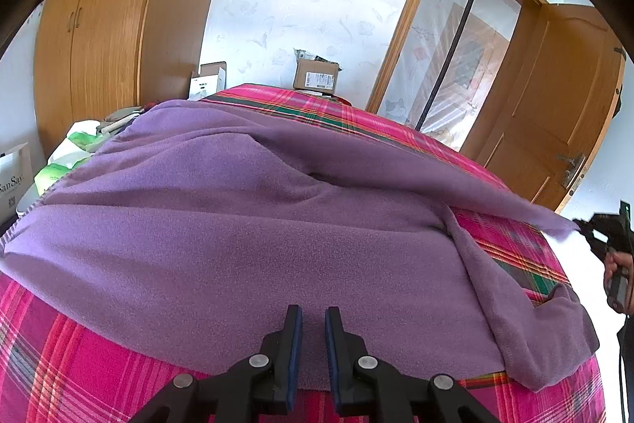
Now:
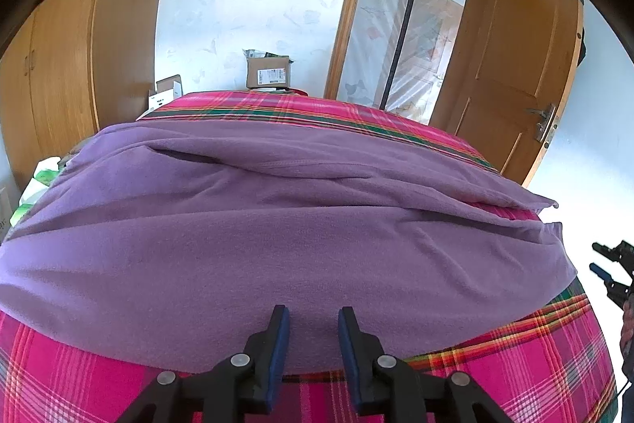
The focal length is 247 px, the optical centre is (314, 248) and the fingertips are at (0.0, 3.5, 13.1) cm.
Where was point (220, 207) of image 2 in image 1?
[330, 220]
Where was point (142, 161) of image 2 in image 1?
[246, 151]
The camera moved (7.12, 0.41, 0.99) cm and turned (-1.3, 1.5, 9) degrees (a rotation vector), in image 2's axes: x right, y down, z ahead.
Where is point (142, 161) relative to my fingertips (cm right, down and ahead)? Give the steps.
In image 1: (246, 151)
Lens distortion: too large to triangulate
Estimated depth ≈ 14.9 cm
Right of the camera ≈ -13.4 cm
Down from the camera ≈ -6.8 cm
From the fingertips = (right, down, depth) - fingertips = (-13.4, -6.8, 14.9) - (0.0, 3.5, 13.1) = (-13.4, -10.3, 1.8) cm
Between the fingers? no
